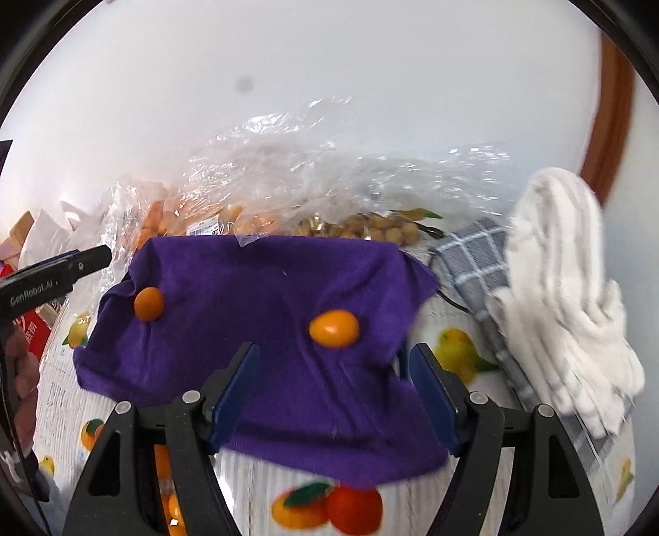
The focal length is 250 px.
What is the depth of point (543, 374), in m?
0.153
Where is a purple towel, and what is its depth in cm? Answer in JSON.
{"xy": [335, 414], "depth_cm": 17.9}
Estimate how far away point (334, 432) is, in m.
0.170
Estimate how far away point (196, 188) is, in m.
0.293
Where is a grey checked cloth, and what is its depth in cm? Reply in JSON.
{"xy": [470, 254], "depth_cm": 24.5}
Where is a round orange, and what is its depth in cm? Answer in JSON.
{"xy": [149, 302], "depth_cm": 22.5}
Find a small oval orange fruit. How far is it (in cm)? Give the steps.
Location: (335, 328)
Edge pixels: (309, 333), (358, 325)
Span in the image = √((358 − 309)² + (333 − 325)²) = 50 px
Physical span ≈ 4.2 cm
Depth = focal length × physical span / span in the image = 250 × 4.2 / 50 = 21.0 cm
